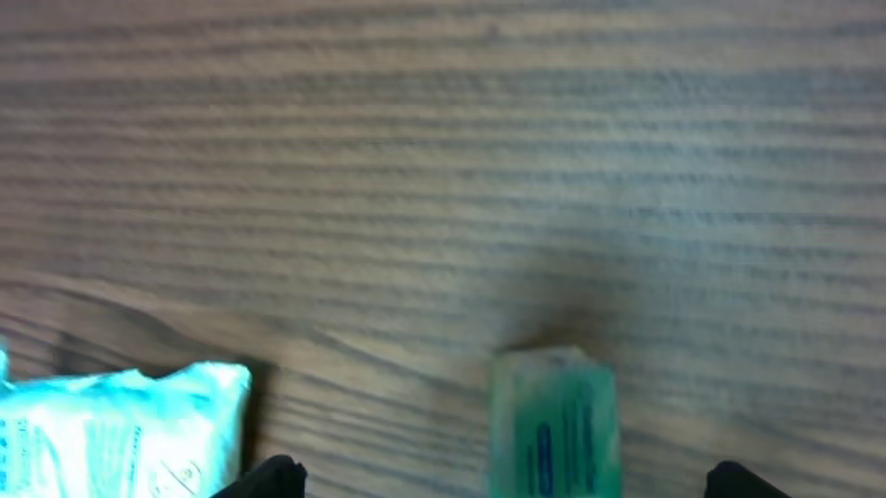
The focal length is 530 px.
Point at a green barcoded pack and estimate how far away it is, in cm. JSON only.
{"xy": [554, 411], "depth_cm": 10.7}
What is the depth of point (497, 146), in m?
0.162
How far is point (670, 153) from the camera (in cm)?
15.6
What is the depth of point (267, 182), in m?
0.170
